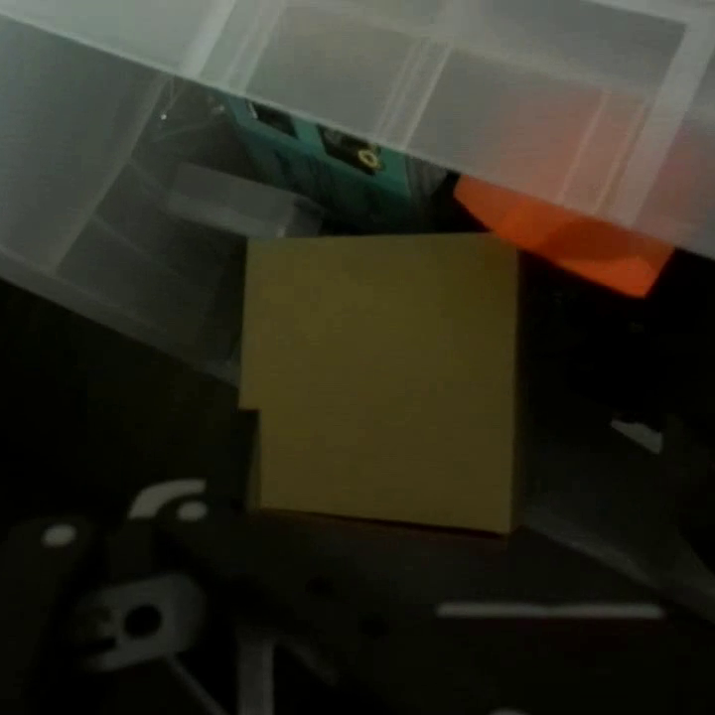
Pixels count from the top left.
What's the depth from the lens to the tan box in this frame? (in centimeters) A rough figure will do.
Estimated at 25 cm.
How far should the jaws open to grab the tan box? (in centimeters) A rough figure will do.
About 10 cm across.
